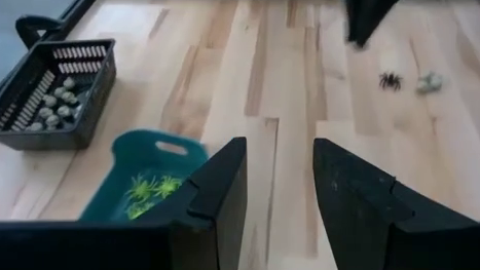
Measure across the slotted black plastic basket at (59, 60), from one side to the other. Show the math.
True size ≈ 11.7 cm
Edge pixels: (15, 75), (102, 110)
Size in the image = √((102 − 15)² + (110 − 75)²) = 94 px
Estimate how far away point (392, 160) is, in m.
0.35
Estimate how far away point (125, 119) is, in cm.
41.3
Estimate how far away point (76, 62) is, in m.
0.46
